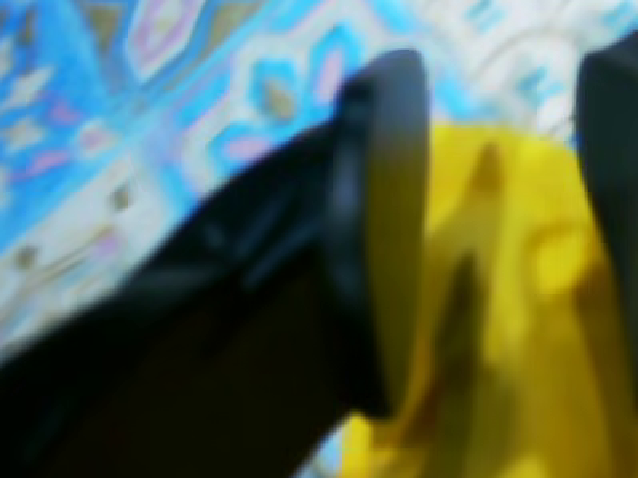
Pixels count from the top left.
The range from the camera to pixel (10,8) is 12.7 inches.
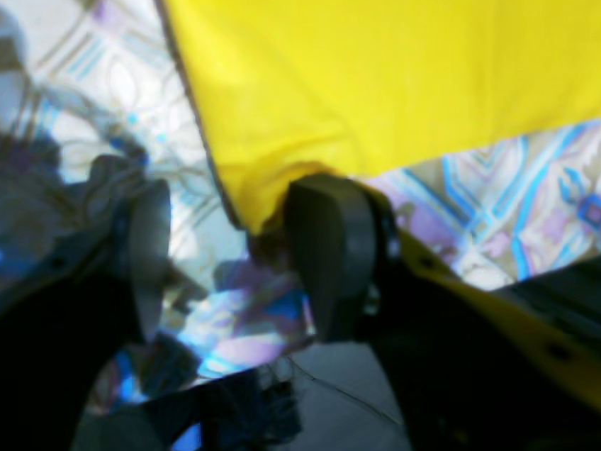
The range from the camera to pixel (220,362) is 5.5 inches.
